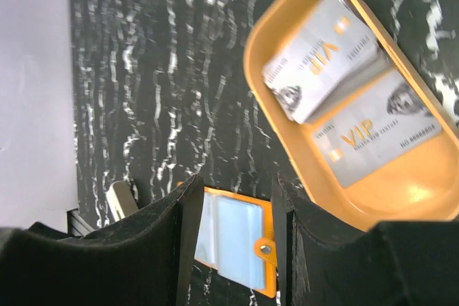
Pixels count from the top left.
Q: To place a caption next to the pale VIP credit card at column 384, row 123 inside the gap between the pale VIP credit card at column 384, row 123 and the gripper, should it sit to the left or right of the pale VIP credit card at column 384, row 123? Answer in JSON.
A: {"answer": "left"}
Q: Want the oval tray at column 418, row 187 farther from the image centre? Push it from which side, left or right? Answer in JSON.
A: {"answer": "left"}
